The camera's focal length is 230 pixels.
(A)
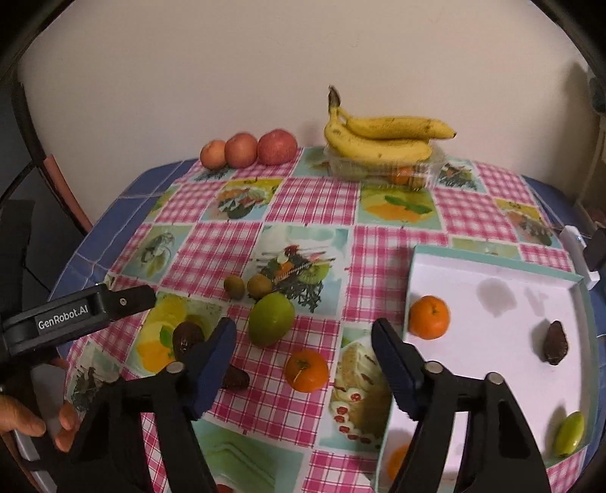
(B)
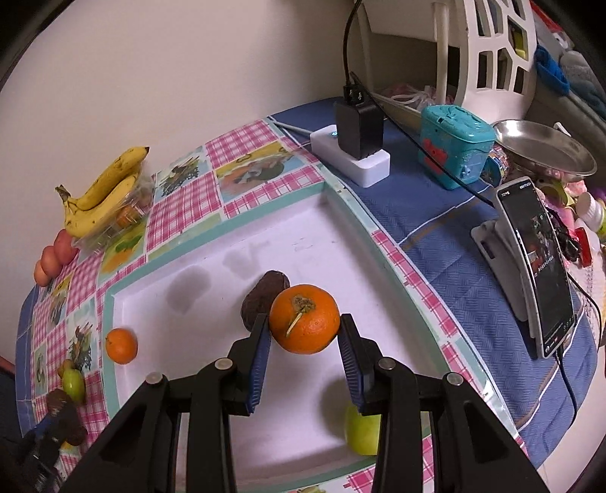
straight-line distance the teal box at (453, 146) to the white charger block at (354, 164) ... 117 mm.
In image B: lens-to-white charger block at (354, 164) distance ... 243 mm.
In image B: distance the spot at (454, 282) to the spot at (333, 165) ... 201 mm.
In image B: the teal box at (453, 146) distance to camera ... 187 mm.
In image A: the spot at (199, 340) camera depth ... 205 mm.
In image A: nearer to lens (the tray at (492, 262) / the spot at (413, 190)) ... The tray at (492, 262).
